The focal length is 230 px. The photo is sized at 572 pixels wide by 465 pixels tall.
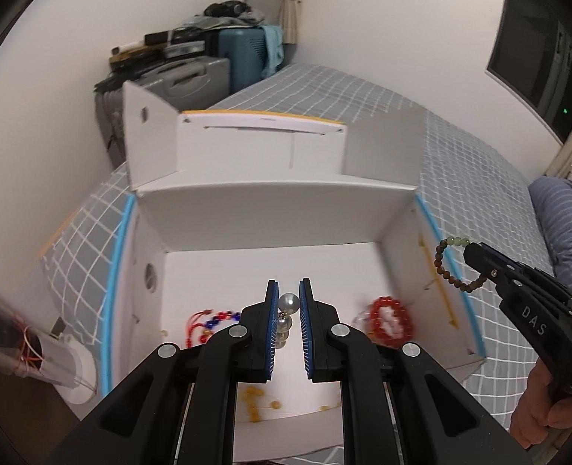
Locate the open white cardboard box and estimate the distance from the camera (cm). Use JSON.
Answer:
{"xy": [274, 216], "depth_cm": 26.1}

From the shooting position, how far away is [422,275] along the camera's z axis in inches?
9.84

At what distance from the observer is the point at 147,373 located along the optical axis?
0.156 ft

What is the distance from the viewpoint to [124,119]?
0.527 ft

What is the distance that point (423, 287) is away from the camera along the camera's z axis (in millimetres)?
248

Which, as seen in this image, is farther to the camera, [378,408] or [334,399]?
[334,399]

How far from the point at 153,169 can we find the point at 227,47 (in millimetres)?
720

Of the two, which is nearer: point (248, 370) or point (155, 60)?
point (248, 370)

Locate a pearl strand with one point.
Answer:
(286, 317)

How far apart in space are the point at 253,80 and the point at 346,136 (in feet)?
2.040

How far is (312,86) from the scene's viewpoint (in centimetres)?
82.0

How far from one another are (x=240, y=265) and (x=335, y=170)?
0.291 m

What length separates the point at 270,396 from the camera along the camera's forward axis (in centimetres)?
20.3

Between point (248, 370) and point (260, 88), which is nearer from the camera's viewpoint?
point (248, 370)

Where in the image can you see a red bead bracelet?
(392,321)

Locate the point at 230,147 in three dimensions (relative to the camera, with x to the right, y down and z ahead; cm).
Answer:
(-10.4, -15.8, 40.1)

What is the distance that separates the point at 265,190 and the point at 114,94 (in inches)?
22.49

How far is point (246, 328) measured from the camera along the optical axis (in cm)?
7.6

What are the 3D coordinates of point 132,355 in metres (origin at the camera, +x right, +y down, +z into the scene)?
(-0.133, 0.107, 0.145)

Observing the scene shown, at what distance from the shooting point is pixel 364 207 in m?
0.273
